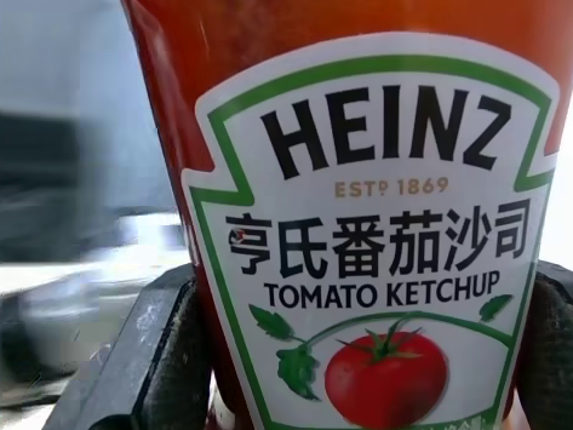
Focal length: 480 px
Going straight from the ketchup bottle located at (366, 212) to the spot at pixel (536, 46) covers 2.9cm.
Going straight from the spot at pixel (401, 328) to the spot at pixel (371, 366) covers 0.7cm.
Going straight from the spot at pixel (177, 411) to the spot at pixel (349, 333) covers 2.7cm.
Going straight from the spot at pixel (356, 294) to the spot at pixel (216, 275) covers 2.0cm.
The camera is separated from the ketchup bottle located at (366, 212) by 5.9cm.
